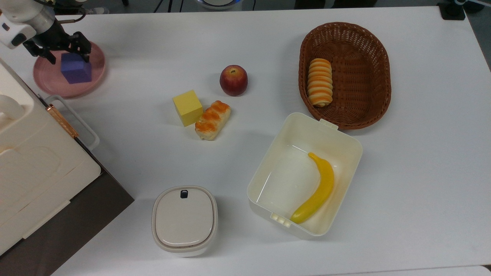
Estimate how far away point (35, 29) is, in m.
0.743
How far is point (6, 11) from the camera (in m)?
0.692
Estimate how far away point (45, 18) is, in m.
0.741
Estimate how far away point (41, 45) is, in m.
0.806
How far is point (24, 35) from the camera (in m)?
0.738
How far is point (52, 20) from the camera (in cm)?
76.5
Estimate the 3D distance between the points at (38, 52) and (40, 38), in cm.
12.1
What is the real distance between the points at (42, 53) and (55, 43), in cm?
10.0
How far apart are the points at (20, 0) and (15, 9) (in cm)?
2.6
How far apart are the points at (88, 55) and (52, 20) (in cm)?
16.0
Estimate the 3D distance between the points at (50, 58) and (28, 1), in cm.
24.3
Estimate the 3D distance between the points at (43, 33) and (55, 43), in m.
0.040
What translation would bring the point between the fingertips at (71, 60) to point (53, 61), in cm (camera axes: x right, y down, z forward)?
-4.1, 0.6, -1.0
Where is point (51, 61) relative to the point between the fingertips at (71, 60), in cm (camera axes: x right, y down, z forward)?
-4.2, 0.8, -1.8
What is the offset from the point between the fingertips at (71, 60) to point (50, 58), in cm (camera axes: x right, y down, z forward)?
-4.2, 0.0, -2.4
